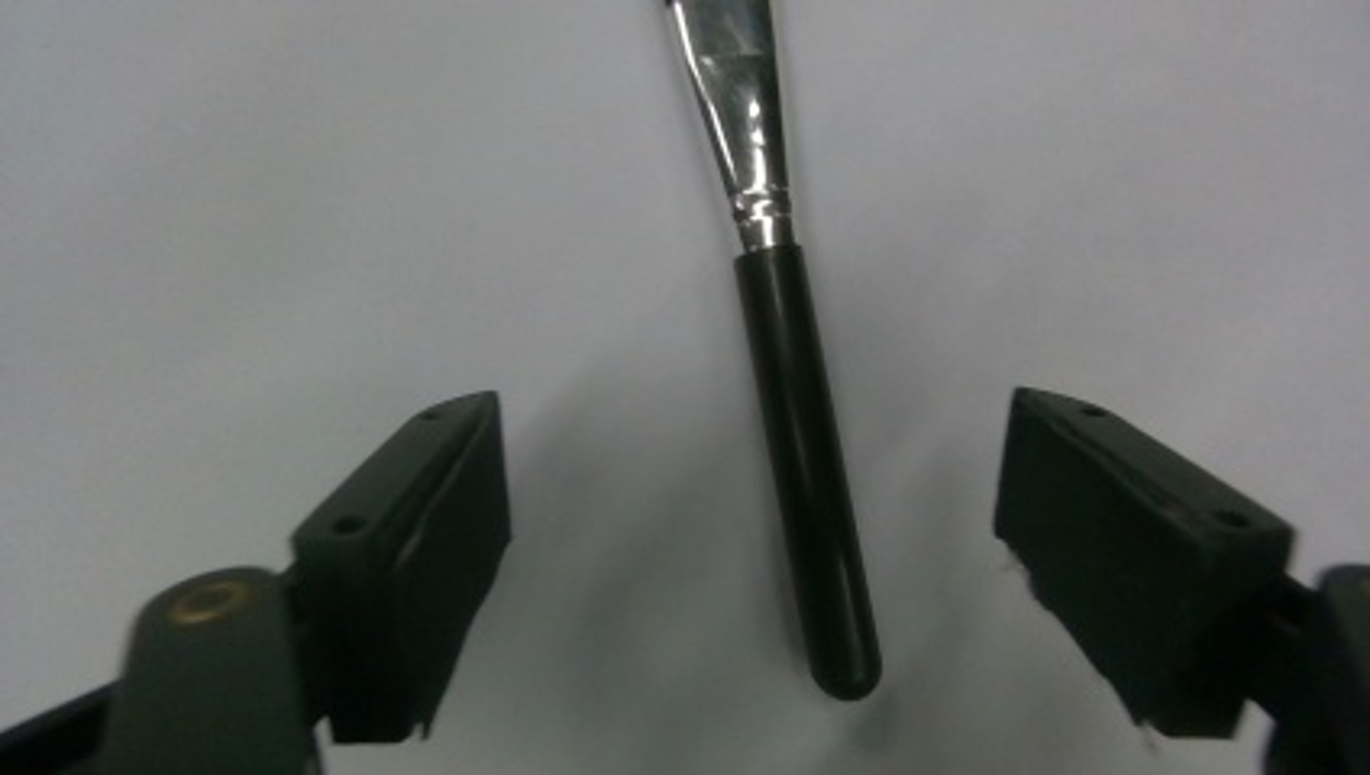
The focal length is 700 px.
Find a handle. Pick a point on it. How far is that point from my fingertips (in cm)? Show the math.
Where the fingertips would meet: pixel (745, 435), depth ≈ 11.4 cm
Handle: pixel (825, 569), depth ≈ 11.2 cm
Ahead = object depth − fingertip depth = 11.2 − 11.4 = -0.2 cm
Right of the fingertips ≈ 1.3 cm
Down from the fingertips ≈ 2.2 cm
Total distance = √(ahead² + right² + down²) = √((-0.2)² + 1.3² + 2.2²) = 2.6 cm
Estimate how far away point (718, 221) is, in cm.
12.5
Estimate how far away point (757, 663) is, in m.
0.12
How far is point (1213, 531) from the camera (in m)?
0.06
